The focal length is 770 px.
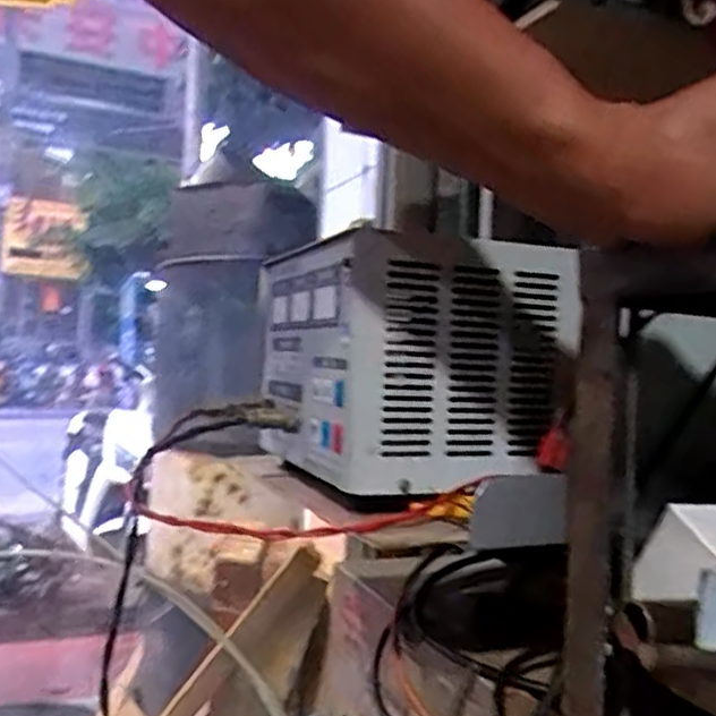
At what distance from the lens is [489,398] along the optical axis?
0.431 meters

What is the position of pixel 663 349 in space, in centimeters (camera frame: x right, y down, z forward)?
(18.6, -0.5, 46.7)

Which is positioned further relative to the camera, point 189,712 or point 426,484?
point 189,712

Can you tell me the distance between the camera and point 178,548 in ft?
4.289

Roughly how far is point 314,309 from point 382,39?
0.610 feet

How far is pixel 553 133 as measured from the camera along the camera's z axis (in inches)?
11.00

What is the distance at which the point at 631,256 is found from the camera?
32.9cm

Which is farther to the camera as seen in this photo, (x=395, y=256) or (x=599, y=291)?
(x=395, y=256)

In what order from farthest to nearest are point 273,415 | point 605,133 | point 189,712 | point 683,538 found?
1. point 189,712
2. point 273,415
3. point 683,538
4. point 605,133

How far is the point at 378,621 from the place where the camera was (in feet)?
1.844

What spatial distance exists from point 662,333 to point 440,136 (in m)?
0.185

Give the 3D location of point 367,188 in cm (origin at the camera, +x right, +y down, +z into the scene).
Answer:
(1.4, -23.8, 107.8)

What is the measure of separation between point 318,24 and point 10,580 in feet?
5.710

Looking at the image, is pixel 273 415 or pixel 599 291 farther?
pixel 273 415

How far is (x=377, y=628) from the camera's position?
56.1 cm

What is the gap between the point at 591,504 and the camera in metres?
0.352

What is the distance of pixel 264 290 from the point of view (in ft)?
1.920

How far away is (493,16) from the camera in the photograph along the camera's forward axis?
29.6 cm

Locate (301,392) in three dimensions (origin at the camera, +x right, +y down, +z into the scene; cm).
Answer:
(-3.5, 2.2, 48.4)

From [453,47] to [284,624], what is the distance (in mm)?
732

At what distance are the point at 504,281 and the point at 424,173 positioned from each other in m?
0.321

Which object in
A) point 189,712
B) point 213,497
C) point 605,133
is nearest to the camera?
point 605,133

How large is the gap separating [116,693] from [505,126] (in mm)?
1346
